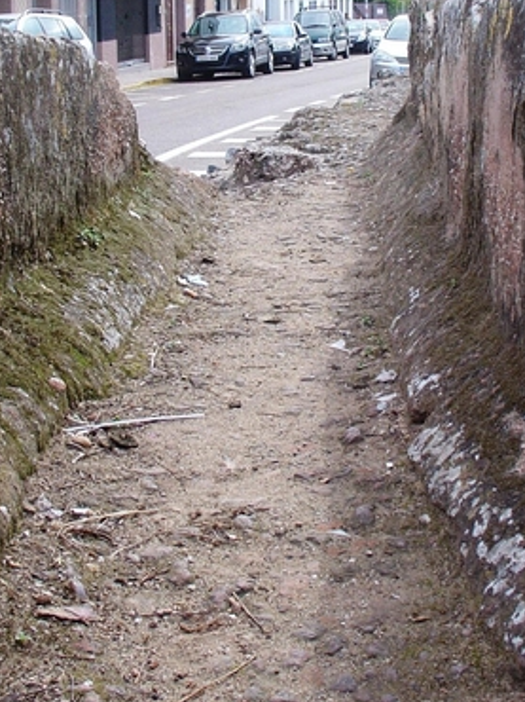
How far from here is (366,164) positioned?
10.9 metres

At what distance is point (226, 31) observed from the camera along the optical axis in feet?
106

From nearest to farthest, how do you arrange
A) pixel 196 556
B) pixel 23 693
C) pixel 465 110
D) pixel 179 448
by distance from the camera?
pixel 23 693 → pixel 196 556 → pixel 179 448 → pixel 465 110

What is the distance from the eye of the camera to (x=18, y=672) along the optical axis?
3228 millimetres

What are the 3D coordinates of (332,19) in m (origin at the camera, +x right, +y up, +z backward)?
(2.45, 11.58, -45.95)

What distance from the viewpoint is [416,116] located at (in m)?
9.98

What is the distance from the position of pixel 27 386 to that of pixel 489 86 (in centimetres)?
204

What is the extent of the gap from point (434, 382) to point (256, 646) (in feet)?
5.04

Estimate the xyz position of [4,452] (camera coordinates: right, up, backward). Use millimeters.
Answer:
(-804, -316, -4146)

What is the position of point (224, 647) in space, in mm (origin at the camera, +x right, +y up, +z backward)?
(-96, -756, -3387)

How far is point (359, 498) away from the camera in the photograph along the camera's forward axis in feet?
14.0

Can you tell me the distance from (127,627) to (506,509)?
3.43 ft

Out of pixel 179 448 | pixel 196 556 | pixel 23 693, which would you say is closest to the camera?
pixel 23 693

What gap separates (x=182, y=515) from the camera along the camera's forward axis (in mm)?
4199

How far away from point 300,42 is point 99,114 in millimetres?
30758

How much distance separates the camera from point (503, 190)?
178 inches

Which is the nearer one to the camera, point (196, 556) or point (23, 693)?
point (23, 693)

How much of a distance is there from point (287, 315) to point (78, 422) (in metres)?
1.95

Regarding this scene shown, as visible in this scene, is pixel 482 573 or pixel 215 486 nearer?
pixel 482 573

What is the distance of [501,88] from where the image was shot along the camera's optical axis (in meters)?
4.65

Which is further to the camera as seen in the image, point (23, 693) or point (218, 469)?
point (218, 469)

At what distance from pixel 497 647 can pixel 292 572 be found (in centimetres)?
81

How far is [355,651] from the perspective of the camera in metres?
3.33
